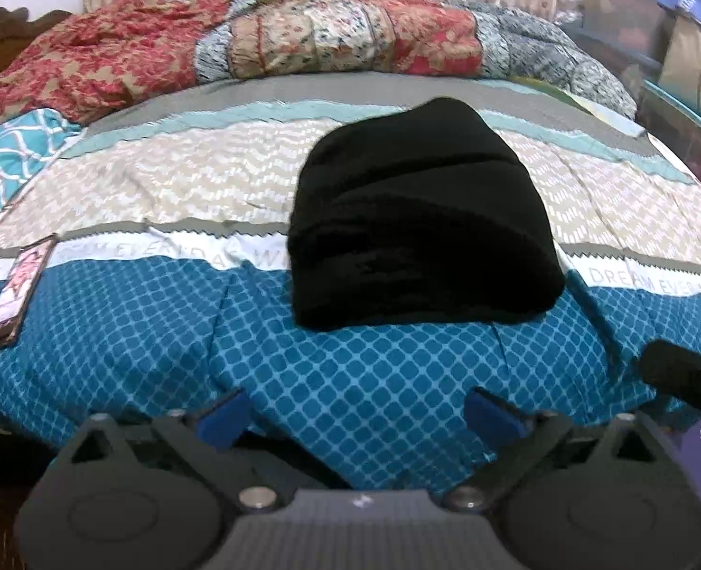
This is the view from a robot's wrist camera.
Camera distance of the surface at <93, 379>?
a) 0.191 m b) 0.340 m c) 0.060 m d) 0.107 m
a
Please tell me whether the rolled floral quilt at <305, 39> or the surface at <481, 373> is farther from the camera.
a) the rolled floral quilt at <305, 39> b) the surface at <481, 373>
a
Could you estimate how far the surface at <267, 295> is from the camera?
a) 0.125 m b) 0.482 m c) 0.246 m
c
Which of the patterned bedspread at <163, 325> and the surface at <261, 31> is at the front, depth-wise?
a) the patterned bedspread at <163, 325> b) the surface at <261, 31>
a
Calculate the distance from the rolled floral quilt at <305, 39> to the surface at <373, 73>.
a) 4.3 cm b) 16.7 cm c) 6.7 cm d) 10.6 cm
b
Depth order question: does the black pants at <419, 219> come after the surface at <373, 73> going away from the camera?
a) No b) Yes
a
